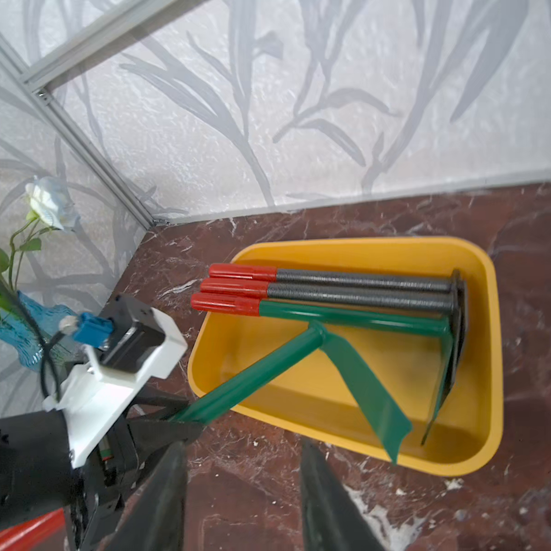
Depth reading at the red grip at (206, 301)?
46.8 centimeters
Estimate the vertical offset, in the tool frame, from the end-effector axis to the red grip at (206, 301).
down: 15.1 centimeters
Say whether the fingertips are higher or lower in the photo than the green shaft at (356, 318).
lower
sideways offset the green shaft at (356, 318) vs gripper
right: 14.6 centimeters
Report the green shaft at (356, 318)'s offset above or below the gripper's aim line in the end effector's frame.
down: 13.4 centimeters
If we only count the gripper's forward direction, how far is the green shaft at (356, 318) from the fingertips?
27.3 centimeters
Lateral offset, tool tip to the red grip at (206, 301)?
left: 5.5 centimeters
